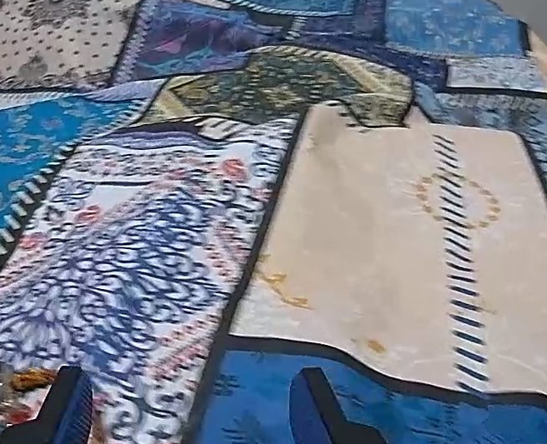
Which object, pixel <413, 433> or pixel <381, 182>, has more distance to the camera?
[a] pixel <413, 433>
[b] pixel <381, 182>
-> [b]
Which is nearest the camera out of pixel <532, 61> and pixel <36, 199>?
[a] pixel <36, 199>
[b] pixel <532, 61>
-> [a]
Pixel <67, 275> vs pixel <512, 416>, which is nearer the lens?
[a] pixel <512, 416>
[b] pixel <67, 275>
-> [a]
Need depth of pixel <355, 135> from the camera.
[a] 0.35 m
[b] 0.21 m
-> [a]
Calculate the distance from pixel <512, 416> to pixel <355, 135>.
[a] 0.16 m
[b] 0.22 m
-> [b]
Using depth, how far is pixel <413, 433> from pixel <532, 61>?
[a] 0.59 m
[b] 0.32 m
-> [a]
